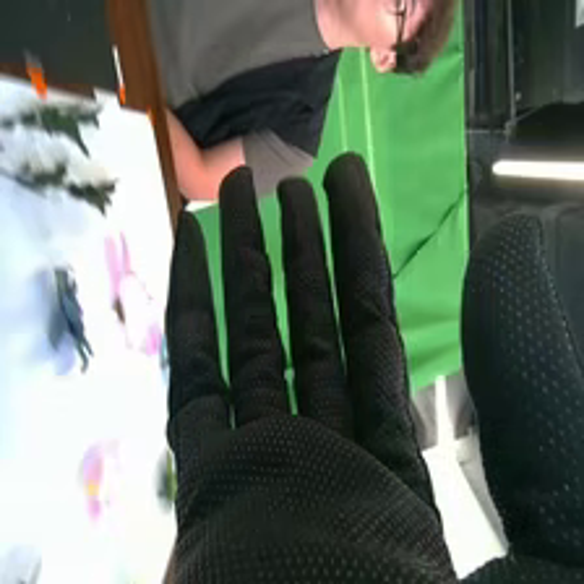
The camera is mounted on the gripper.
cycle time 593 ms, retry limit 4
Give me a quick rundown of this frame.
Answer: A black dotted glove with its fingers extended fills the foreground, with a person in a grey top, a green backdrop and a white surface with blurry colored items behind it.
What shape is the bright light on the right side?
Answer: It's a long, thin straight bar.
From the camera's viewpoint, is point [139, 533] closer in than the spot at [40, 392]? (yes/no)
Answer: No.
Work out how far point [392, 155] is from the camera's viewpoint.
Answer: 55.4 inches.
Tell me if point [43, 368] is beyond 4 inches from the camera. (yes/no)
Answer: Yes.
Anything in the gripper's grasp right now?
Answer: No, nothing held
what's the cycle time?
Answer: 593 ms
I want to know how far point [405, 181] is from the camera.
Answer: 56.0 inches.
